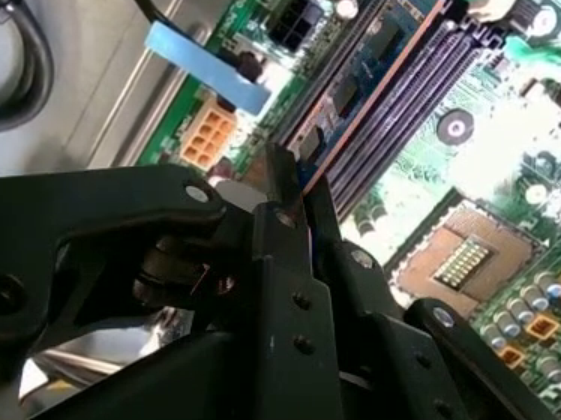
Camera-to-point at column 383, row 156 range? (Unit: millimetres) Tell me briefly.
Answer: It's roughly 187 millimetres from the lens.
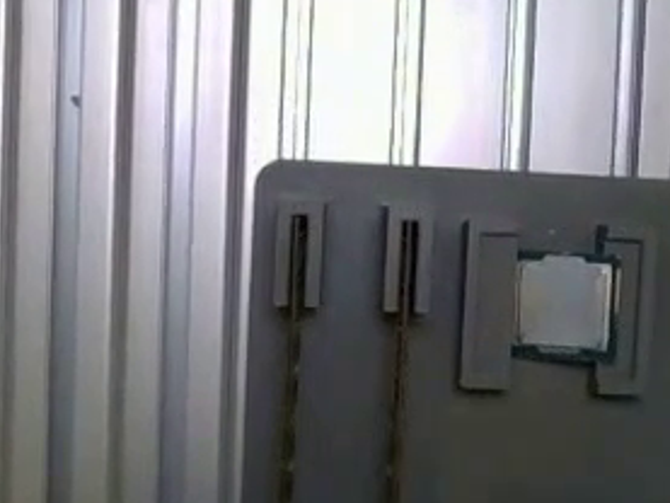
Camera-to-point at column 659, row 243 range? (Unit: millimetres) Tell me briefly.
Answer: It's roughly 333 millimetres from the lens.
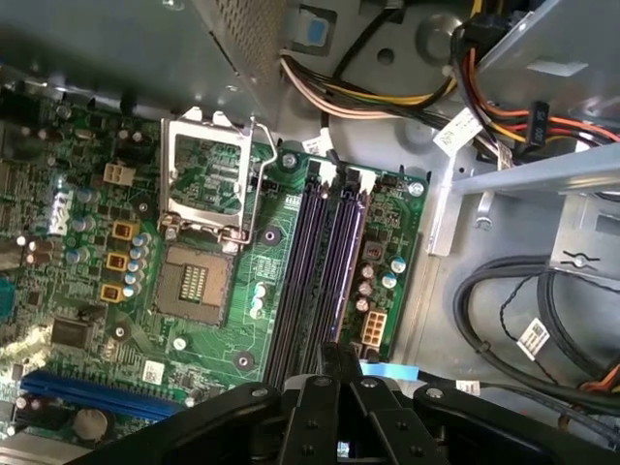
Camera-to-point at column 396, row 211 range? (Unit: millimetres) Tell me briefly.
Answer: It's roughly 215 millimetres from the lens.
